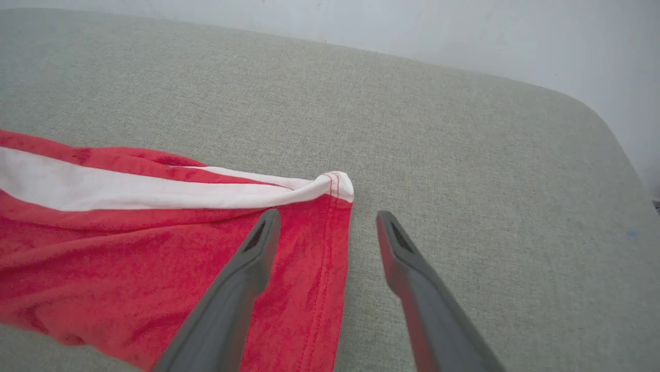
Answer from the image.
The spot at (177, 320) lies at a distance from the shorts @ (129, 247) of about 6 cm.
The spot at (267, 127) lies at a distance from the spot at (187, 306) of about 17 cm.
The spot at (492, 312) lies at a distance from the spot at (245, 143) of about 24 cm.
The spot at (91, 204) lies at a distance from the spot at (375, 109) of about 26 cm.
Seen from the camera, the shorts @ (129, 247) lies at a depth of 17 cm.
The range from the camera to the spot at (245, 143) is 24 cm.
